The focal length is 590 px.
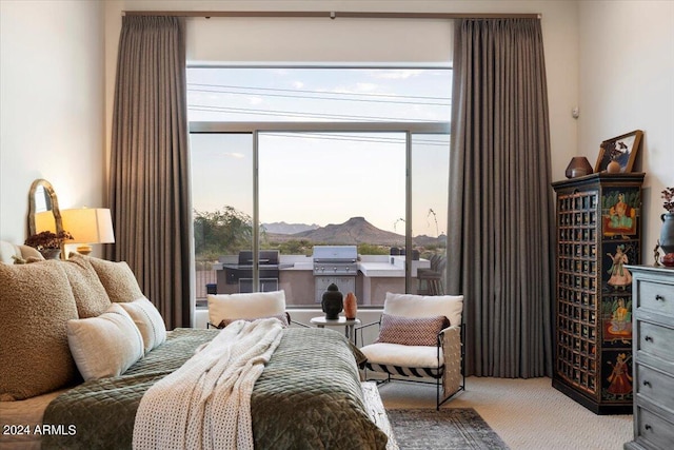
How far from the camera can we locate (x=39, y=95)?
408 centimetres

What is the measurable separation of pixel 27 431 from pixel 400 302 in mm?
3247

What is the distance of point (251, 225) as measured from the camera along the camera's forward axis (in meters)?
5.55

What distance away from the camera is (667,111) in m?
4.00

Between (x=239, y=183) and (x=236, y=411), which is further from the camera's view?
(x=239, y=183)

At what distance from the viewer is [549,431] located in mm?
3877

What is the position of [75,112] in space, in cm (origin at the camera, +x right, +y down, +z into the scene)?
(-209, -90, 468)

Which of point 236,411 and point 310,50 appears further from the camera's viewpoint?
point 310,50

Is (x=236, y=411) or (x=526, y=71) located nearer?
(x=236, y=411)

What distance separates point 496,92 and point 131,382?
4089mm

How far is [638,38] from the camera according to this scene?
4.36m

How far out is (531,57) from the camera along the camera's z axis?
535 cm

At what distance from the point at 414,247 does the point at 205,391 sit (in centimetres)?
351

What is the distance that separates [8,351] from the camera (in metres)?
2.43

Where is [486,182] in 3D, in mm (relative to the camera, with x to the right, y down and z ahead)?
(1350, -382, 5301)

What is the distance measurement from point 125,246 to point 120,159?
2.56 ft

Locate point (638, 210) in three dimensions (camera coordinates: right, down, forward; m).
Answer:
(2.20, -0.11, 4.27)

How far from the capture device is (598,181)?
4.24 metres

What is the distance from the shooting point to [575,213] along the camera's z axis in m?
4.64

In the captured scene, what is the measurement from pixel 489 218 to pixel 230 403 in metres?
3.59

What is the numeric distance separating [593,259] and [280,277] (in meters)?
2.76
